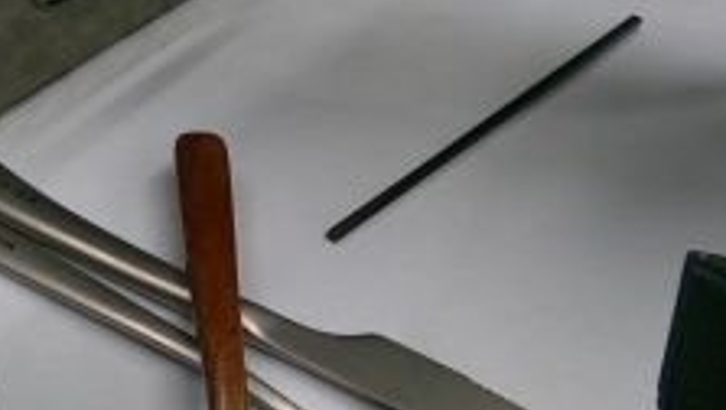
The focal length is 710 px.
Input: From the camera's point of view, is the table knife near (415,401) more than 400 mm away?
Output: Nope.
Input: How far into the scene is the wooden spoon near (226,408), counting from the camera?
Output: 151 mm.
Input: The surface at (232,151) is how far from the camera?
Output: 240 mm.
Input: i need the depth for the surface at (603,346)
Output: 214 mm.
Input: What's the depth to the surface at (118,50)?
Output: 267 mm.
Input: What's the spatial distance between the wooden spoon near (226,408) and the table knife near (415,401)?
Output: 50 mm.
Input: please estimate depth for the surface at (561,157)
Output: 281 mm.
